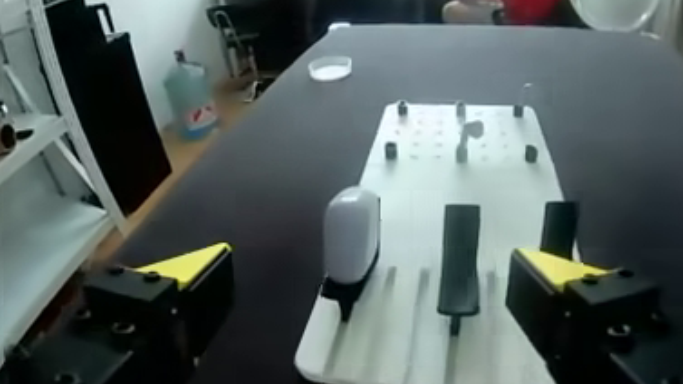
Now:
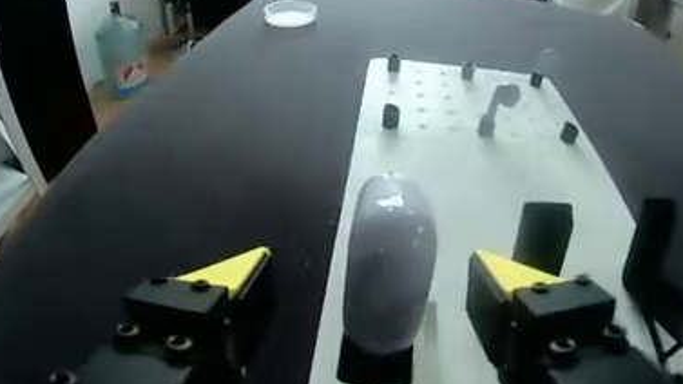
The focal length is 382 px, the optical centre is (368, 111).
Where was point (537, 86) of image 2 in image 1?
[519, 116]
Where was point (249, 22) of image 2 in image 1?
[296, 79]
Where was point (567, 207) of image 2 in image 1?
[477, 208]
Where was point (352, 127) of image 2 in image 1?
[363, 161]
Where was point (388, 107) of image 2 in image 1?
[388, 144]
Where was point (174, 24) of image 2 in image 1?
[238, 67]
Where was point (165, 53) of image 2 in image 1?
[232, 95]
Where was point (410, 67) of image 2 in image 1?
[415, 110]
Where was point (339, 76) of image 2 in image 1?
[362, 120]
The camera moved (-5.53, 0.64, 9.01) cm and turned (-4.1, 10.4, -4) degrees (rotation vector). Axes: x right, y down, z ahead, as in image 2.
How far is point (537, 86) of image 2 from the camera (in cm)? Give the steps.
In image 1: (519, 116)
Lens distortion: too large to triangulate
Depth: about 29.7 cm
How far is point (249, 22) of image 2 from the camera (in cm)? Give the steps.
In image 1: (296, 79)
Lens distortion: too large to triangulate
Depth: about 41.2 cm
